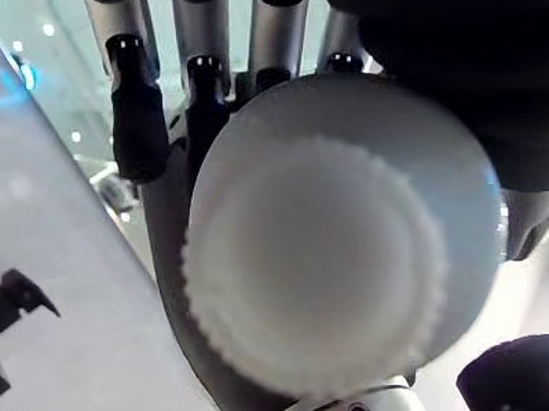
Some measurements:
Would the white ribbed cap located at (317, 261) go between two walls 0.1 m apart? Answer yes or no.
Yes.
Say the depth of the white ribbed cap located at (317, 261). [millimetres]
Roughly 96 mm.
